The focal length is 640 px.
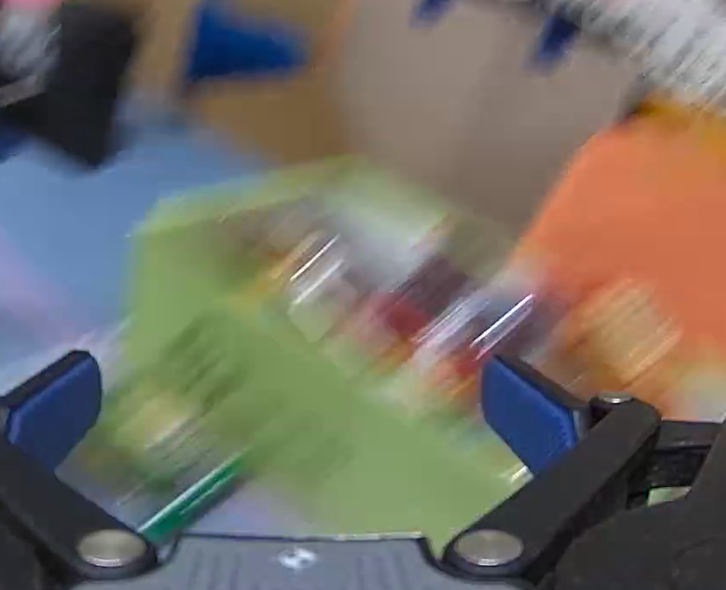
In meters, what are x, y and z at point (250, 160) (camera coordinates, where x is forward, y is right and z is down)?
(0.725, -0.129, -0.154)

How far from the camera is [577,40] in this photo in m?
0.763

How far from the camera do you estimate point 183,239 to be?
287mm

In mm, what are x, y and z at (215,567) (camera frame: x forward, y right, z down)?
(57, -13, 26)

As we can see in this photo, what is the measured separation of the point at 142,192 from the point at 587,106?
56.4 cm

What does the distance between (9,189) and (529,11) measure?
2.261 feet

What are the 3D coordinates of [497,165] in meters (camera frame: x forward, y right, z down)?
(0.829, 0.179, -0.167)

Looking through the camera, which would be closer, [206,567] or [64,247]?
[206,567]

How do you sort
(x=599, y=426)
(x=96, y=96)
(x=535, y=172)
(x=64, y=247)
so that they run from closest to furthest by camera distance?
1. (x=599, y=426)
2. (x=64, y=247)
3. (x=96, y=96)
4. (x=535, y=172)

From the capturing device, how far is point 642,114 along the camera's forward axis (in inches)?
36.52

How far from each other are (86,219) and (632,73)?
2.190 feet

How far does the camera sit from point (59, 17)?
444 millimetres

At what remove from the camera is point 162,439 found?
0.903 feet

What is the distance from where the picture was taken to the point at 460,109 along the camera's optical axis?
0.829 m

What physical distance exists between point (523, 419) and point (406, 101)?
2.591ft

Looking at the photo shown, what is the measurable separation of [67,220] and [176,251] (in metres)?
0.203

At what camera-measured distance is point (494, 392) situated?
0.134 metres

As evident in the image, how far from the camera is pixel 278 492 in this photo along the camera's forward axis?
0.282 m

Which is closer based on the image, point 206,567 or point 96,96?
point 206,567

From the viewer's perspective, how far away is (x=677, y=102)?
0.896 m

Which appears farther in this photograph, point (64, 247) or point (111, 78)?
point (111, 78)

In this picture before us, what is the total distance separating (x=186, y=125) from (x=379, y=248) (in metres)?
0.396

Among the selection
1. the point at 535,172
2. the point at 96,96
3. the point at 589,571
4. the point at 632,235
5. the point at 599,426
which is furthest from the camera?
the point at 535,172
